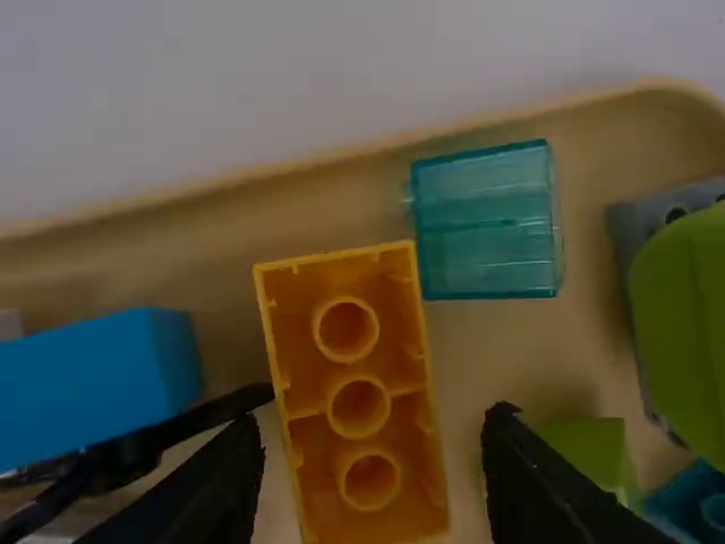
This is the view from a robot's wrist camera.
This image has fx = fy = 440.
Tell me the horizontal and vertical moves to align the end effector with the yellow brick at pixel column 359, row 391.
left: 0.003 m, up: 0.014 m
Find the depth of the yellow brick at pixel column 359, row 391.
0.088 m
